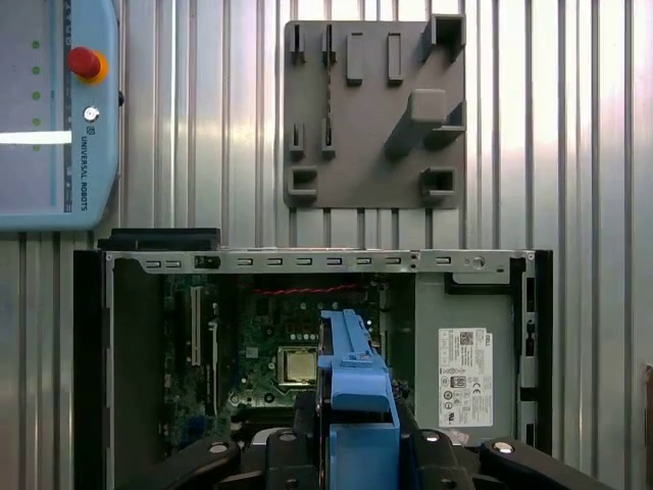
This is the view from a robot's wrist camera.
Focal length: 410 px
Compute the depth of the spot at pixel 147,355 in camera coordinates. Give it in meters.
=> 0.395
what depth is the spot at pixel 62,48 at
Give it in meters.
=> 0.432
Need depth of the spot at pixel 270,185 from the camera. Give it in meters.
=> 0.468
Tell me the distance from the viewpoint to the grey fixture plate near 372,112. Give it in meters.
=> 0.463
Not the pixel distance, the real one: how far is the spot at pixel 254,310 from the grey fixture plate near 372,112 (meters)?
=> 0.263
Let me know the depth of the spot at pixel 564,371. Give it in meters.
=> 0.474
is the spot at pixel 254,310 further away than 0.31 m from cam
=> yes
